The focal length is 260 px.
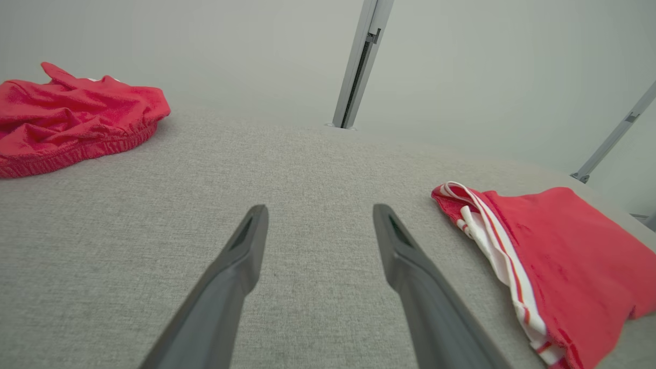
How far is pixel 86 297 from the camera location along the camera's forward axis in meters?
0.141

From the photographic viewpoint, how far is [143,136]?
0.264 meters

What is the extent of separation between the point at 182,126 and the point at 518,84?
0.914m

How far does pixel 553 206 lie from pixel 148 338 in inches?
15.11

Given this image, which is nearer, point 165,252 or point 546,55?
point 165,252

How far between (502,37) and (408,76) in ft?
0.871

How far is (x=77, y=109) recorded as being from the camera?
24.6 centimetres

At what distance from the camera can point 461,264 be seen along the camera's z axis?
0.744 ft

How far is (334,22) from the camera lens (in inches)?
25.44

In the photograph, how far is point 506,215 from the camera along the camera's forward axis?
0.252 metres

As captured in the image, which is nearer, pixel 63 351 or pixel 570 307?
pixel 63 351

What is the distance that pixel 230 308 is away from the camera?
69mm

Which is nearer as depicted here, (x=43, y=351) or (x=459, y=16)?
(x=43, y=351)

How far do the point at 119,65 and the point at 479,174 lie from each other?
2.762ft

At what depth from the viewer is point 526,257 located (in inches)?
8.65

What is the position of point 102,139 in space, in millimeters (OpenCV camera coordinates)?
(-205, -41, 234)

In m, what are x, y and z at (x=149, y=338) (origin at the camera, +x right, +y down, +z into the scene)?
(-0.096, 0.082, 0.134)

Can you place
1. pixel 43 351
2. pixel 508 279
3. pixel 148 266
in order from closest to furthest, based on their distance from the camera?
pixel 43 351
pixel 148 266
pixel 508 279

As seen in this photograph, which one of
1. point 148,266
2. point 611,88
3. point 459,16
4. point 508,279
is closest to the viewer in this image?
point 148,266

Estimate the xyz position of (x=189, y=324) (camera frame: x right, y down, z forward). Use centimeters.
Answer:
(-3.2, 3.3, 5.9)

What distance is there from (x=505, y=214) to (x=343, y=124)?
63.2 centimetres

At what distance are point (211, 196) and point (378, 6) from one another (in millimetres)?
639

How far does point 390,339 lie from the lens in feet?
0.540
